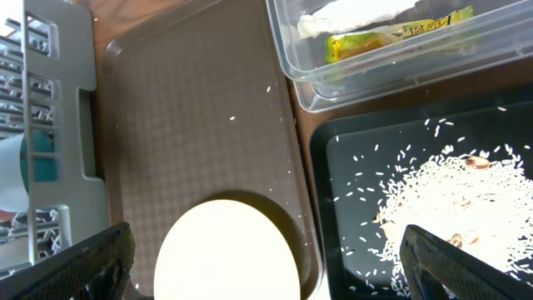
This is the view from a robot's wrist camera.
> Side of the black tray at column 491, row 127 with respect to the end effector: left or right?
Right.
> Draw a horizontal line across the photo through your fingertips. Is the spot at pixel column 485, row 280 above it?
No.
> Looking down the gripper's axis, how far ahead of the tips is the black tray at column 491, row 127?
6.1 in.
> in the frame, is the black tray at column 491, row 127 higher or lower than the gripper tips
Higher.
